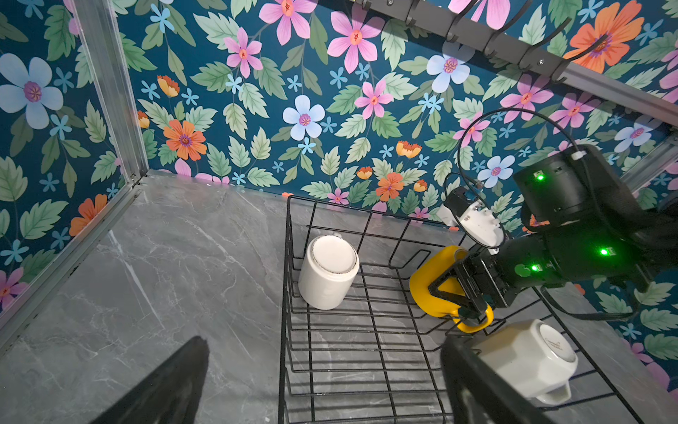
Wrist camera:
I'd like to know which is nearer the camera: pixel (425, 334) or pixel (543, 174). Pixel (543, 174)
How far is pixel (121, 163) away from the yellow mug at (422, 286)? 63.7 cm
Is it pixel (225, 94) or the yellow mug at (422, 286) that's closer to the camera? The yellow mug at (422, 286)
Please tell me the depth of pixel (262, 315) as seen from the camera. 36.9 cm
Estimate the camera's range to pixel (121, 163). 50.1 cm
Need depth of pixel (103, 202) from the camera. 47.1 cm
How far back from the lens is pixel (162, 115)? 48.7 cm
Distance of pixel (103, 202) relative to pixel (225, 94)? 31.6 cm
